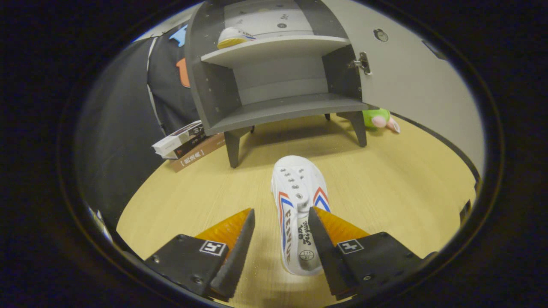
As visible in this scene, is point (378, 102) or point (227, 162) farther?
point (227, 162)

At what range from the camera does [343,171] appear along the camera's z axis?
10.95 inches

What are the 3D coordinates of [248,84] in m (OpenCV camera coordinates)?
(-0.109, -0.304, 0.439)

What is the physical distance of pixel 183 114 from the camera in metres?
0.654

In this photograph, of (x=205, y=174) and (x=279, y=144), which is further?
(x=279, y=144)

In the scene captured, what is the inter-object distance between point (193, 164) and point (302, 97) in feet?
1.495

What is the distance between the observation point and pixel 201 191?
290 mm

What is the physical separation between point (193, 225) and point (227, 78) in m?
0.474

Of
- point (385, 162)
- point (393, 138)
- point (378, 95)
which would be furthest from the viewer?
point (393, 138)

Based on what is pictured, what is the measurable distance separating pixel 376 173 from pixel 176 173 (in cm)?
60.1

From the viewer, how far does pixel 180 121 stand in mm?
678

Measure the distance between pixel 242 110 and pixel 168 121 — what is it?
68.5 cm

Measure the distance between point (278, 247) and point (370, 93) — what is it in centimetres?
35.6

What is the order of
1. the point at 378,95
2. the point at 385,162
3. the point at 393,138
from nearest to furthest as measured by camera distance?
1. the point at 378,95
2. the point at 385,162
3. the point at 393,138

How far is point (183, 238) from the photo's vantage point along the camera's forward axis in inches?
2.46

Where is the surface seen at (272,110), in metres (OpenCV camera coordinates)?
(-0.012, -0.116, 0.290)

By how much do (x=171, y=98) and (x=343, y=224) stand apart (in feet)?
3.261

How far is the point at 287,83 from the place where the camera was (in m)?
0.441

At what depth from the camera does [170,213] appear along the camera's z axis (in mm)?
216

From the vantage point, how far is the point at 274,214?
8.22 inches

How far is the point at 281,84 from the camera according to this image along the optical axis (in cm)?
44.3

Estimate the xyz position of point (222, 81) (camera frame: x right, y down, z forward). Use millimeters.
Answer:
(-165, -256, 331)

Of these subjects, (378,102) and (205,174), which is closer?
(378,102)
